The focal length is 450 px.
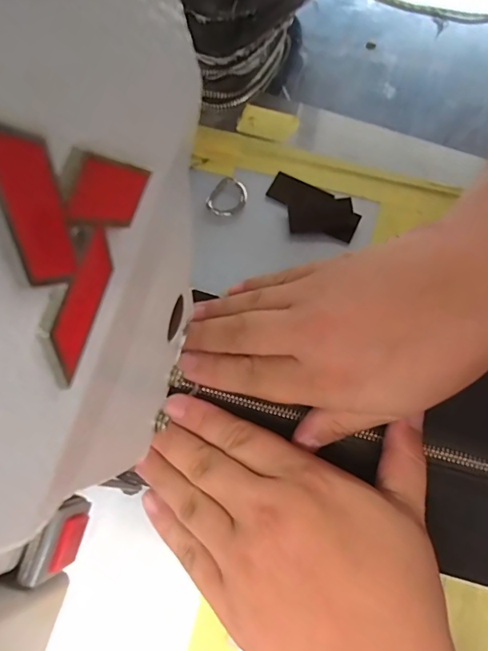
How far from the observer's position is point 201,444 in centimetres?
23.6

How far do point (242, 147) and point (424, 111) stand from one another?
0.439 ft

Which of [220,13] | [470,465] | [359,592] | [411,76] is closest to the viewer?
[359,592]

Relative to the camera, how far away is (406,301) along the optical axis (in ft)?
0.65

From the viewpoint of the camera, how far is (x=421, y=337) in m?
0.20

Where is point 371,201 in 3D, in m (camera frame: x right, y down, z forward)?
(0.085, -0.083, 0.302)

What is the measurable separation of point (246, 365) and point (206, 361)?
27mm

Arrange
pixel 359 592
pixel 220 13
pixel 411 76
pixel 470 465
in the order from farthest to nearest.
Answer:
pixel 411 76, pixel 220 13, pixel 470 465, pixel 359 592

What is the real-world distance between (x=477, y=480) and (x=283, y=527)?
4.66 inches

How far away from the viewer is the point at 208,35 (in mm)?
285

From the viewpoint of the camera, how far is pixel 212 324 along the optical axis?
0.824 ft

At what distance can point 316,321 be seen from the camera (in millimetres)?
212

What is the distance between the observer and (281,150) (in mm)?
312

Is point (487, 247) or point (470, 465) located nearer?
point (487, 247)

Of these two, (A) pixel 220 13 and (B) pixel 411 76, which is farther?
(B) pixel 411 76

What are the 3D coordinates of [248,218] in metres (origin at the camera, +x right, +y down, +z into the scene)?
(0.003, -0.071, 0.299)

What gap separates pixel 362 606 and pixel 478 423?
0.14 metres

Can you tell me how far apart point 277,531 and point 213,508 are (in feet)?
0.12

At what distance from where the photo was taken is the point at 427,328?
195mm

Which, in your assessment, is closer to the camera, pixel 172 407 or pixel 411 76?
pixel 172 407

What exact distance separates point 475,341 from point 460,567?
121mm

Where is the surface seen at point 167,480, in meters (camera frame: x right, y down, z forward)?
(-0.040, 0.081, 0.234)

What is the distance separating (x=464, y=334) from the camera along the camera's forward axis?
193mm
